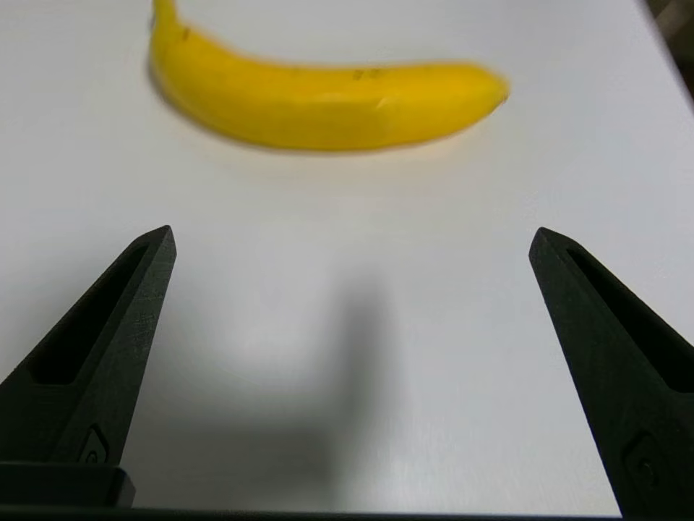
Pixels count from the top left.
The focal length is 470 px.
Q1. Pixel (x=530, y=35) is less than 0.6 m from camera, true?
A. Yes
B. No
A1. A

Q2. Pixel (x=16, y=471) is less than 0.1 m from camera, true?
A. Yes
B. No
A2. A

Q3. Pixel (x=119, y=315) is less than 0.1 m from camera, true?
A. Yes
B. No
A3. A

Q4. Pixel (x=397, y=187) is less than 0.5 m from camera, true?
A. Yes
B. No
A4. A

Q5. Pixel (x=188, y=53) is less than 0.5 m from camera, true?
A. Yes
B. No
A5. A

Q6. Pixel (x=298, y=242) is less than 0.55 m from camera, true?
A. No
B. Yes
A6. B

